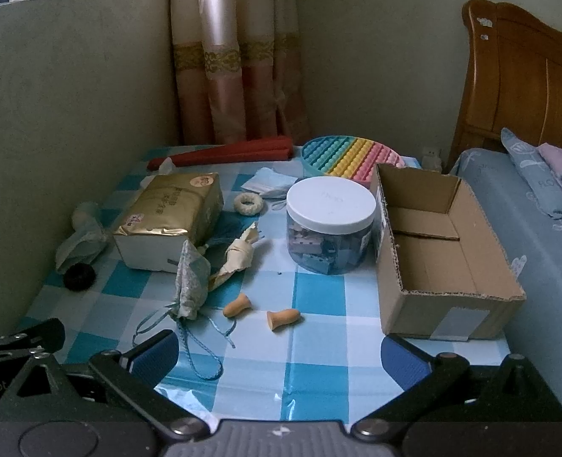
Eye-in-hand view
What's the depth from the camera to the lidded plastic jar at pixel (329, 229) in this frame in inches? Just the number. 11.8
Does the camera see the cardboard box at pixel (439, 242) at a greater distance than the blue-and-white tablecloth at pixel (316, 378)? yes
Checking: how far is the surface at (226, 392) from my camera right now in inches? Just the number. 9.0
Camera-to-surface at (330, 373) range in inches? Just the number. 9.5
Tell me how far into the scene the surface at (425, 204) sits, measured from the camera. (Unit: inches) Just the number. 16.4
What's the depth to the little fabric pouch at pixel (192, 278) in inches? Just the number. 11.3
